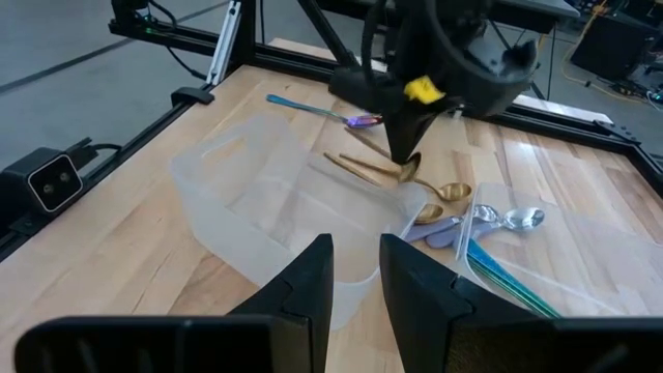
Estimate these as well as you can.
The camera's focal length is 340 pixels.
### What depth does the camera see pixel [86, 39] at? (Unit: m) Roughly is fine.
2.61 m

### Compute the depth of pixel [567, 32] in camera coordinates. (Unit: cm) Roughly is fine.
492 cm

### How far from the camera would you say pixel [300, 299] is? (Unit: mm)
64 mm

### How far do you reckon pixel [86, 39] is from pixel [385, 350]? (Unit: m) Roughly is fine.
3.33 m

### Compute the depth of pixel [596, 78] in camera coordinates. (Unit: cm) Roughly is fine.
394 cm

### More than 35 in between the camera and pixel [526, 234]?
No

